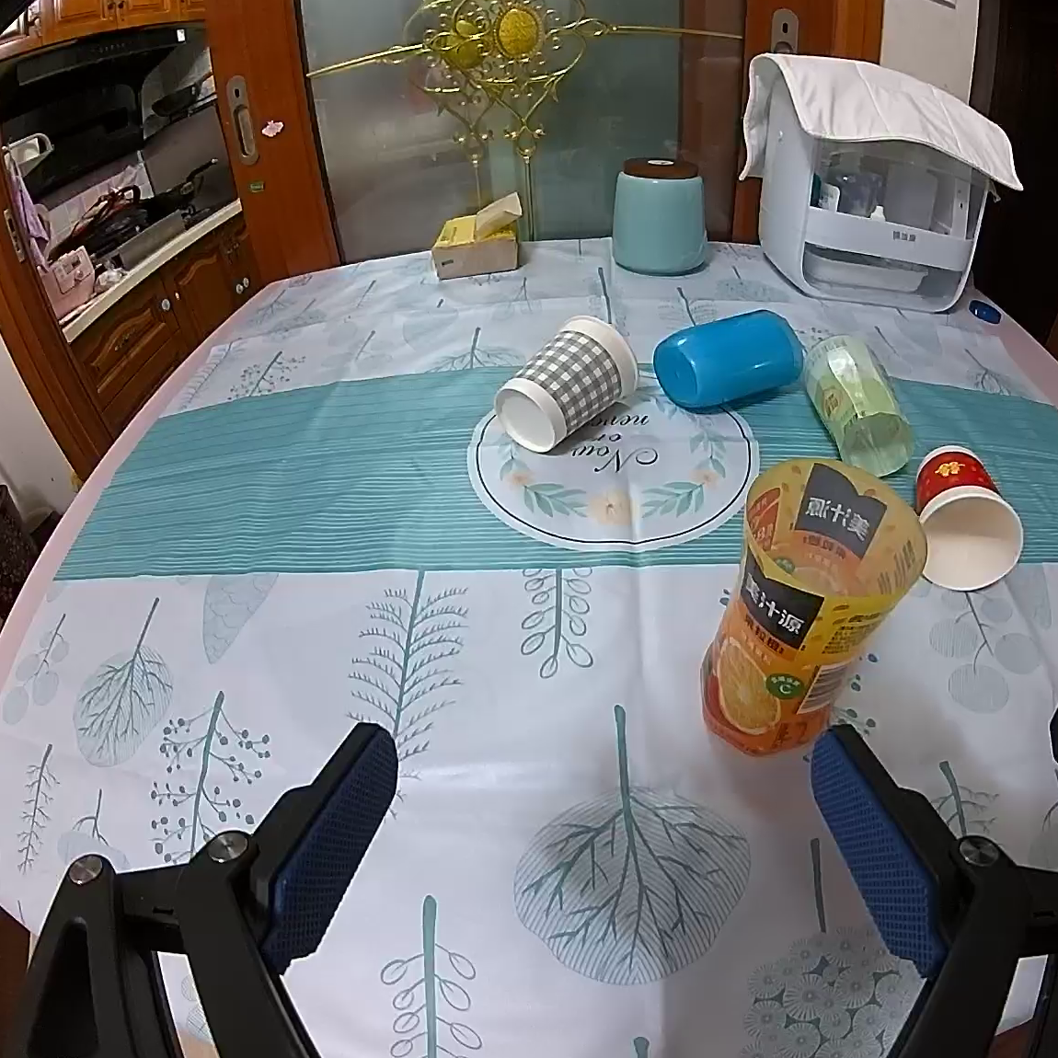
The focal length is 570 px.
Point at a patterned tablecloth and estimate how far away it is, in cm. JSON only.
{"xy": [326, 654], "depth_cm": 28.9}
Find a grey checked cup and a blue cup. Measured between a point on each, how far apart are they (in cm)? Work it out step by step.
Grey checked cup: pixel (569, 383), depth ≈ 35.3 cm
Blue cup: pixel (726, 358), depth ≈ 38.4 cm
Difference in the image plane ≈ 11.7 cm
Depth difference = 38.4 - 35.3 = 3.1 cm
Distance = sqrt(difference in the image plane^2 + depth difference^2) = sqrt(11.7^2 + 3.1^2) = 12.1 cm
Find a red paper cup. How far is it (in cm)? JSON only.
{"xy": [965, 519], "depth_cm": 28.6}
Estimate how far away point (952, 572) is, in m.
0.30
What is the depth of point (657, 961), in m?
0.19
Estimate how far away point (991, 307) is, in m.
0.59
